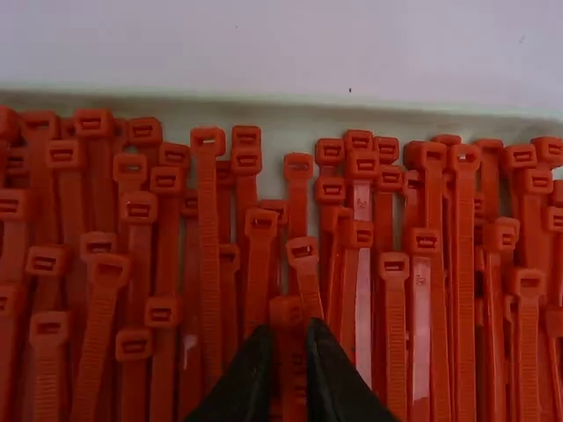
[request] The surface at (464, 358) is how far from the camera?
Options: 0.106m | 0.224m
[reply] 0.106m
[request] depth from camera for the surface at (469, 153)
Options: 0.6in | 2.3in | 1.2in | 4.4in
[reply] 4.4in
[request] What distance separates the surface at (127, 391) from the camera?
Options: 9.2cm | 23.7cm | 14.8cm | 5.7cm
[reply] 9.2cm
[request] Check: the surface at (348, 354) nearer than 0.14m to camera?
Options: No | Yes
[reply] Yes
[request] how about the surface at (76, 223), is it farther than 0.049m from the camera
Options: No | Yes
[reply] Yes
